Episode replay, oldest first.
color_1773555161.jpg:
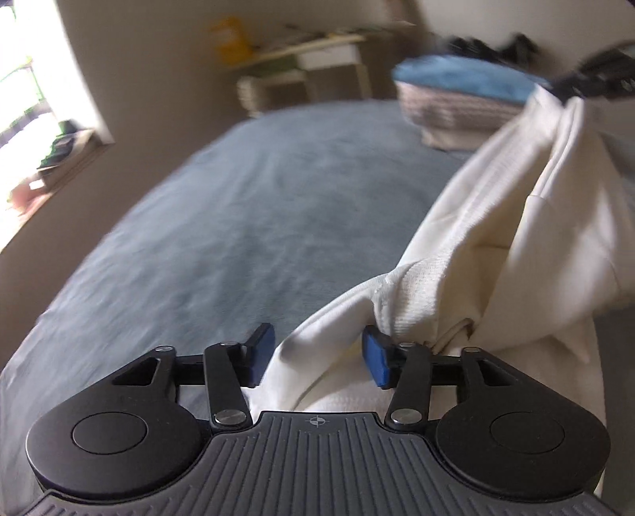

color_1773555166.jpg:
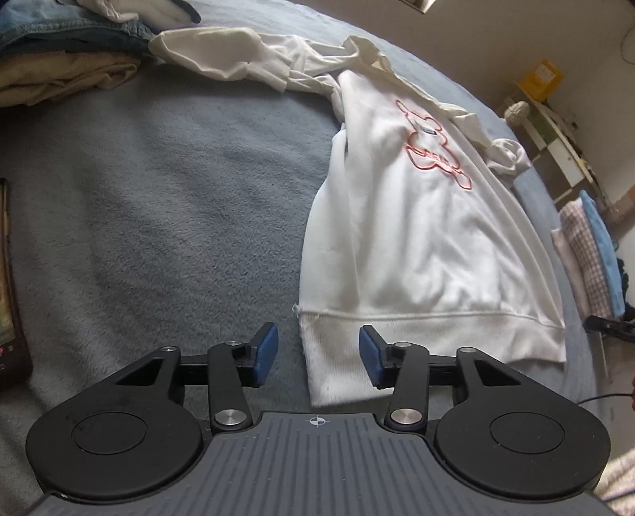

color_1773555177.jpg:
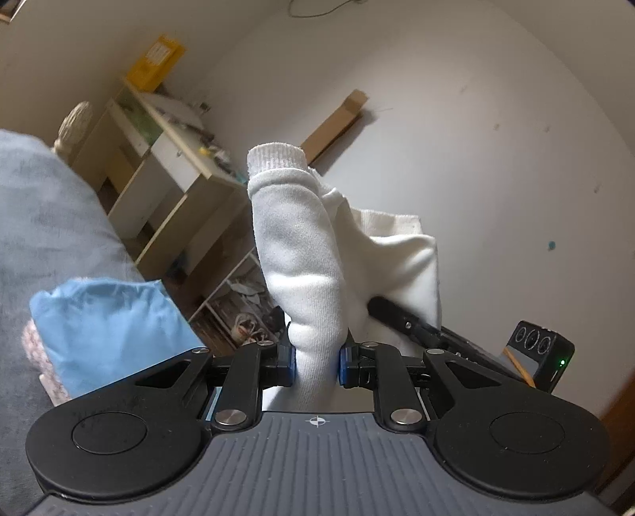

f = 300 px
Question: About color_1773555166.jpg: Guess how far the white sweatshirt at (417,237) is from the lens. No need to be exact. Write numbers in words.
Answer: Two hundred seventy-three millimetres

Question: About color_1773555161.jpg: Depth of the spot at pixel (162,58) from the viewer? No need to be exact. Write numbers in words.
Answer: Nine hundred eighty-eight millimetres

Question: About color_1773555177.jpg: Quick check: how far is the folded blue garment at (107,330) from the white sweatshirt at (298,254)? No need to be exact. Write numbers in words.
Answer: Two hundred twenty-six millimetres

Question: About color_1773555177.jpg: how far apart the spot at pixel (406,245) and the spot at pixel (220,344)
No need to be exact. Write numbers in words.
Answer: One thousand four hundred forty-seven millimetres

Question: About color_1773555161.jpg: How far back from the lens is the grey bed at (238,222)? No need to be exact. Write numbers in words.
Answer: Four hundred fourteen millimetres

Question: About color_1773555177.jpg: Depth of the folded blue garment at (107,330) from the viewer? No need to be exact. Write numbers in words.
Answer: Two hundred twenty-six millimetres

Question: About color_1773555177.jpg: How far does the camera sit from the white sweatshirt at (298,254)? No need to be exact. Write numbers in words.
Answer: One hundred thirty-one millimetres

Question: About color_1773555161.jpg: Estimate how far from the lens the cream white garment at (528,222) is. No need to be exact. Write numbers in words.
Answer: One hundred eleven millimetres

